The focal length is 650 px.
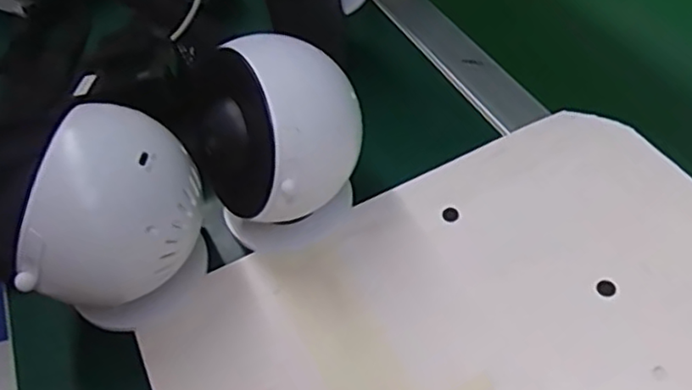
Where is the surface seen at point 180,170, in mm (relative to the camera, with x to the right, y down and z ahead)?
(-88, -13, 342)

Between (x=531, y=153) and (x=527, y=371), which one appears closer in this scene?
(x=527, y=371)

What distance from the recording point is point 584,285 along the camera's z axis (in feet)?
1.220

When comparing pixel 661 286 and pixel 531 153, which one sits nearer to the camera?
pixel 661 286

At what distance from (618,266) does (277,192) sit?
0.661 feet

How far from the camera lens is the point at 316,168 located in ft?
1.143

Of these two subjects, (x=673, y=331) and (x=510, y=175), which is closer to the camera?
(x=673, y=331)

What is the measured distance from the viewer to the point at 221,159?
37.2 cm

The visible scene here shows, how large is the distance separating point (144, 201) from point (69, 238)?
0.039m

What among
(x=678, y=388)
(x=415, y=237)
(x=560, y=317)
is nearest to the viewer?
(x=678, y=388)

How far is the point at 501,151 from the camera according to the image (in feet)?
1.458

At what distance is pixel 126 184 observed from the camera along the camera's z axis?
0.316 metres

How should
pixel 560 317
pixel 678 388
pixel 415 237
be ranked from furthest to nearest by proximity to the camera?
pixel 415 237 > pixel 560 317 > pixel 678 388

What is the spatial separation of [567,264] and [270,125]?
0.631 feet

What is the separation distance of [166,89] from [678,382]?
1.235ft

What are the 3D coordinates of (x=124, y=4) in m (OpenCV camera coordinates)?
(-0.210, -0.180, 0.614)

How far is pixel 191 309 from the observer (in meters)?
0.394

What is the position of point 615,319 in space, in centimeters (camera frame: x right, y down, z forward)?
(14.9, 6.9, 35.7)

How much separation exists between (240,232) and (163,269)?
0.084 metres

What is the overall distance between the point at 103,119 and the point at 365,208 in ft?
0.571

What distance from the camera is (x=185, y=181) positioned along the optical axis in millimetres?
344

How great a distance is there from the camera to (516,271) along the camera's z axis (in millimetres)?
384

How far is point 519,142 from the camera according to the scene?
44.8 centimetres
